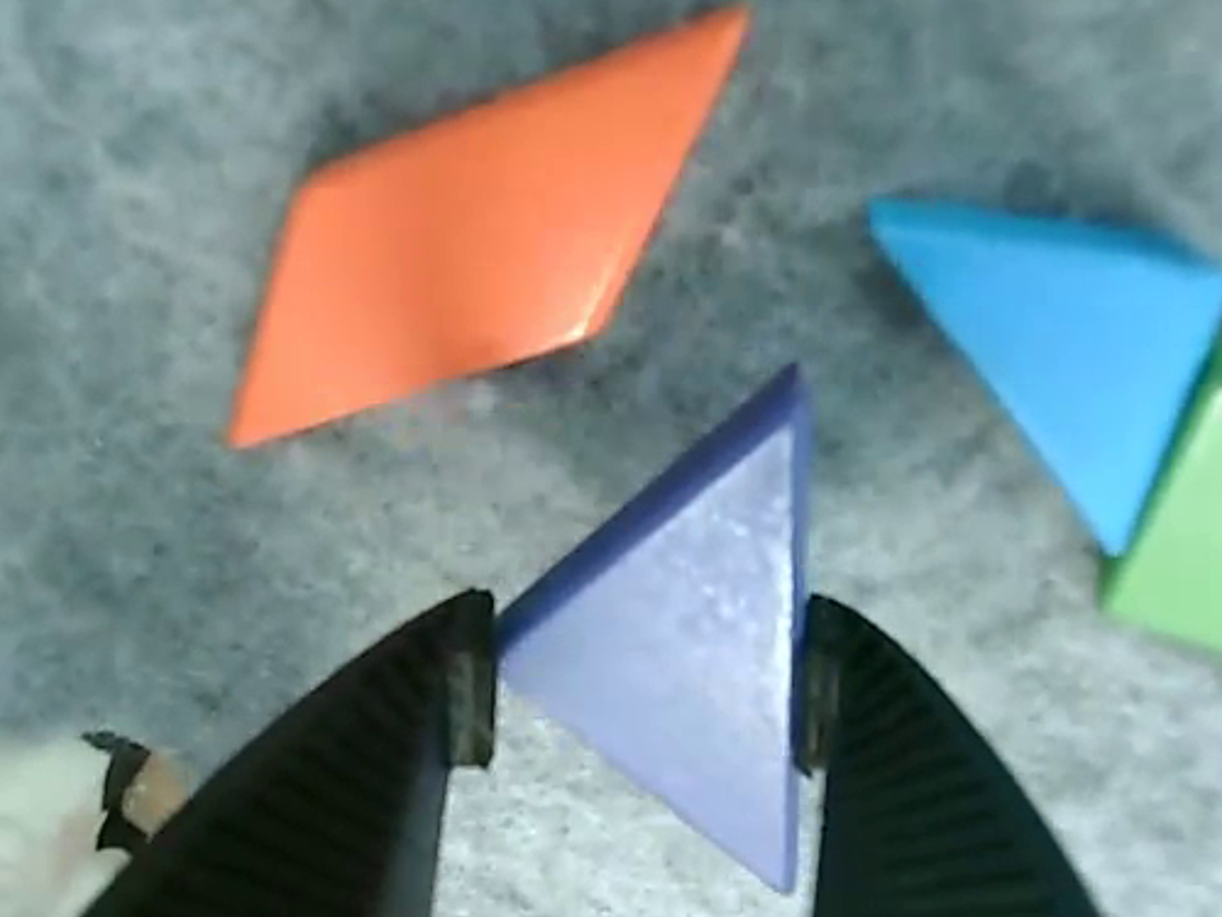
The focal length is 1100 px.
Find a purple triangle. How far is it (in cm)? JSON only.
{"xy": [680, 622], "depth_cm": 11.1}
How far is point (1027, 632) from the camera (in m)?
0.139
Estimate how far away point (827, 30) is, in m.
0.106
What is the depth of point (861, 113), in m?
0.110
